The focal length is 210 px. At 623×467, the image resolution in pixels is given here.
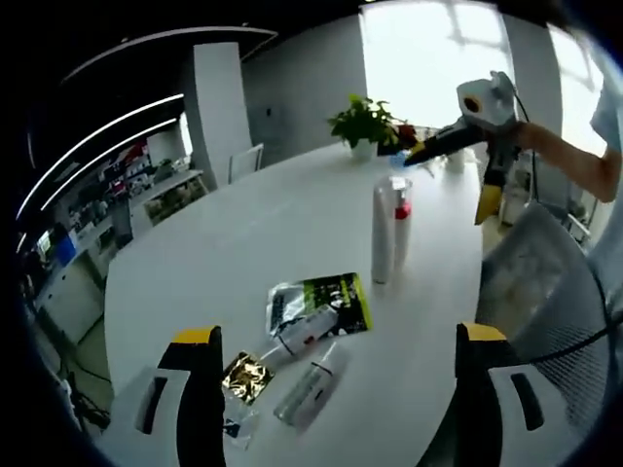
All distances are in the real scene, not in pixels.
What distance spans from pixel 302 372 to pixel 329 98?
8.809 ft

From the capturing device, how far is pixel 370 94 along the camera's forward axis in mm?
1925

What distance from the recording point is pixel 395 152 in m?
1.064

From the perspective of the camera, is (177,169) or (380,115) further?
(177,169)

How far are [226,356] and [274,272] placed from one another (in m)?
0.190

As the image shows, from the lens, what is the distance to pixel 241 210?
677 millimetres

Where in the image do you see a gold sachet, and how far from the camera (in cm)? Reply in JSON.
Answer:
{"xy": [245, 377], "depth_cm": 21.6}

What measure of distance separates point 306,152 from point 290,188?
2193 mm

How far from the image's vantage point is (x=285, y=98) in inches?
92.33

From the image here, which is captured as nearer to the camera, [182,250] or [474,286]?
[474,286]

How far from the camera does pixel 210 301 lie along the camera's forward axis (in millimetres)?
338

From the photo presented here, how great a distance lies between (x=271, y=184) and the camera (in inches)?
34.48

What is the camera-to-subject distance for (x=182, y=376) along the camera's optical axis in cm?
20.3

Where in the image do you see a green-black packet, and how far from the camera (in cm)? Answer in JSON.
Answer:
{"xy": [336, 302], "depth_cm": 31.5}

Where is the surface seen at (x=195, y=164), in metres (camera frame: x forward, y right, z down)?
(2.446, -2.052, -1.126)

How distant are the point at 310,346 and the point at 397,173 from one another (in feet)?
2.525

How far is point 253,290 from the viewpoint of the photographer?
14.04 inches

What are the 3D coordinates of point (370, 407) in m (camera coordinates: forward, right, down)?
(0.177, 0.044, 0.192)

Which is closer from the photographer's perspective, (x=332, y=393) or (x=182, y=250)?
(x=332, y=393)

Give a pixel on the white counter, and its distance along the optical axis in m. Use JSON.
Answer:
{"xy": [243, 243], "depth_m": 0.493}
